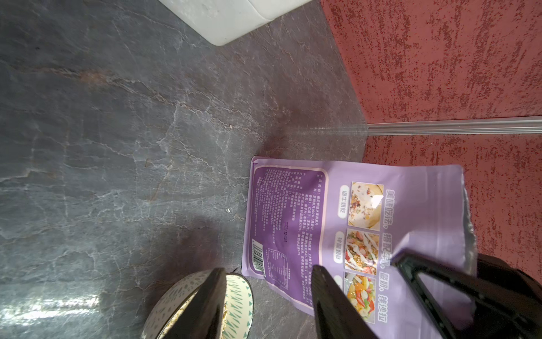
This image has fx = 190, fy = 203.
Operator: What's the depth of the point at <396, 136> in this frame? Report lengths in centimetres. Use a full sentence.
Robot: In this image, the depth of the point at <396, 136> is roughly 73.1cm.
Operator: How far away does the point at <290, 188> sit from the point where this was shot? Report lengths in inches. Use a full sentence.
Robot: The point at <290, 188> has a depth from the camera of 9.0in.
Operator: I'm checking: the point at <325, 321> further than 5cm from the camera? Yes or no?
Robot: yes
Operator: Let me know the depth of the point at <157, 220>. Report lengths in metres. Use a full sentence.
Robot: Relative to the camera, the point at <157, 220> sits at a depth of 0.188m.
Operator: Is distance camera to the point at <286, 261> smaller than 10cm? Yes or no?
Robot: no
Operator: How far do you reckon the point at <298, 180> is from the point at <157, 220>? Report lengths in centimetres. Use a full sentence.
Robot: The vector from the point at <298, 180> to the point at <157, 220> has a length of 15.2cm.
